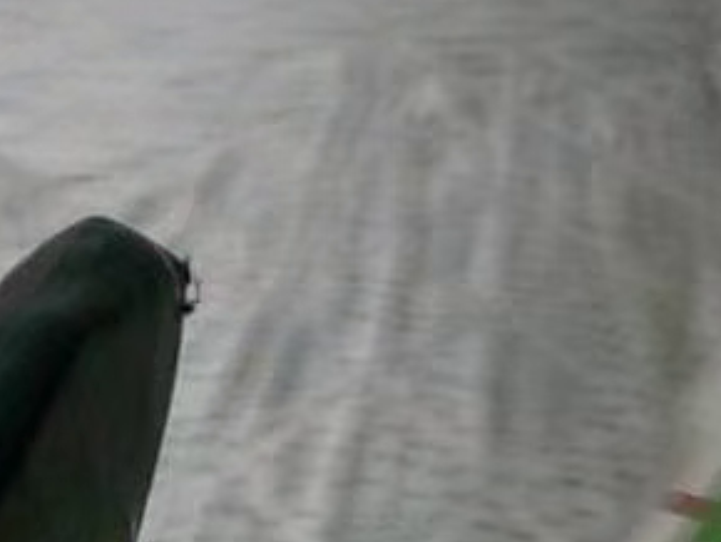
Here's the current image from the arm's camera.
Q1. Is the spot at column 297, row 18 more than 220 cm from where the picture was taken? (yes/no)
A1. no

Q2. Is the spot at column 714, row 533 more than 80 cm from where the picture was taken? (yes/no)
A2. no

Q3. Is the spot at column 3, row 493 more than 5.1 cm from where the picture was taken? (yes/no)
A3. yes

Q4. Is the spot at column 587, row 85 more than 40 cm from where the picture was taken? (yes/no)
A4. yes

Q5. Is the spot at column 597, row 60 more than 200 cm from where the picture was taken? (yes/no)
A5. no

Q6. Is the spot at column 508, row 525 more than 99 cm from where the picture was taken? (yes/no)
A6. no

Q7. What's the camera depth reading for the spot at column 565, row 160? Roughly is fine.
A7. 74 cm

